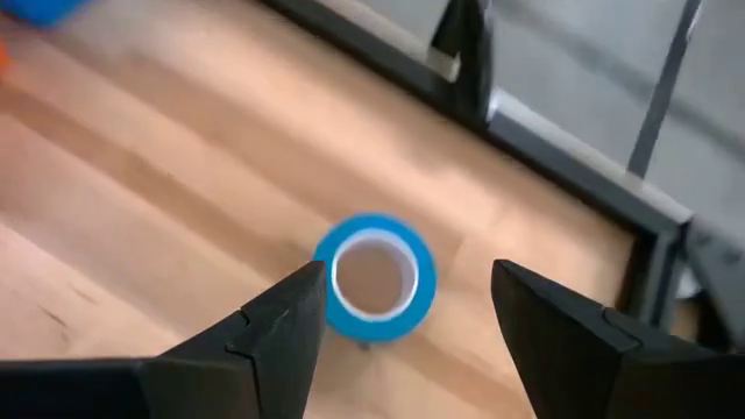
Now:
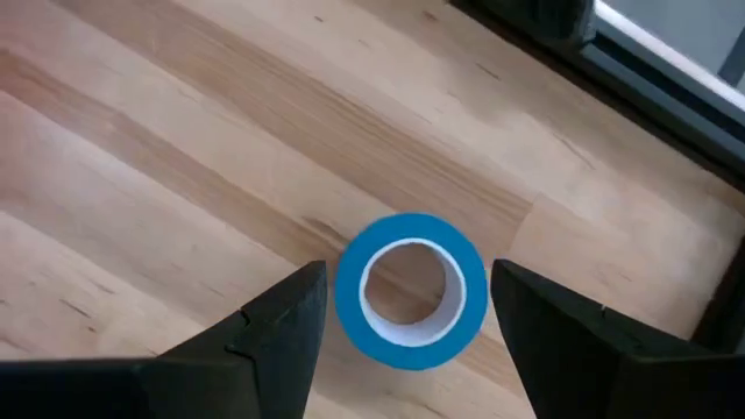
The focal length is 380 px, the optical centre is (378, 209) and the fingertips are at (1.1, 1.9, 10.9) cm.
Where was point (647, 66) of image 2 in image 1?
[538, 139]
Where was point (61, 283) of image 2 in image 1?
[45, 292]
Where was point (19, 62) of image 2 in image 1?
[49, 109]
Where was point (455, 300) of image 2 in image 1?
[408, 290]
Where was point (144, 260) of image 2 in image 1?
[131, 272]
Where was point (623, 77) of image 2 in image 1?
[521, 145]
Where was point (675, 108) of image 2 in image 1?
[562, 169]
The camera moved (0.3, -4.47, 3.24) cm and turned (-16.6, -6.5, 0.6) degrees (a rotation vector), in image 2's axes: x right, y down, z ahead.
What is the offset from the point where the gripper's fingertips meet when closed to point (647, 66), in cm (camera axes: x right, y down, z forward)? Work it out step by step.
Match in image 1: (538, 139)
Lens distortion: small
With the camera's turn undone = (538, 139) rotated by (16.6, 6.5, -0.6) degrees = (612, 4)
Shift in y = 4 − 66 = -62 px
Pixels from centre = 4 − 209 = -205 px
Depth = (focal length × move down − pixels from centre × move ahead) / shift = (380 × (-4.47) − (-205) × 3.24) / (-62) = (-1698.6 − (-664.2)) / (-62) = -1034.4 / (-62) = 16.7 cm
Right of the camera ≈ 12.0 cm
Down from the camera ≈ -6.4 cm
Offset = (right, down, depth) − fingertips = (12.0, -6.4, 16.7) − (1.1, 1.9, 10.9) = (10.9, -8.3, 5.8) cm
Between the fingers? no
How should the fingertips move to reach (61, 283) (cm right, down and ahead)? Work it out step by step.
Match in image 1: (45, 292)
Lens distortion: small
With the camera's turn undone = (45, 292) rotated by (16.6, 6.5, -0.6) degrees = (120, 181)
Shift in y = 181 − 283 = -102 px
Pixels from centre = 181 − 209 = -28 px
Depth = (focal length × move down − pixels from centre × move ahead) / shift = (380 × (-4.47) − (-28) × 3.24) / (-102) = (-1698.6 − (-90.72)) / (-102) = -1607.88 / (-102) = 15.8 cm
Right of the camera ≈ -13.5 cm
Down from the camera ≈ 3.1 cm
Offset = (right, down, depth) − fingertips = (-13.5, 3.1, 15.8) − (1.1, 1.9, 10.9) = (-14.6, 1.2, 4.9) cm
Between the fingers? no
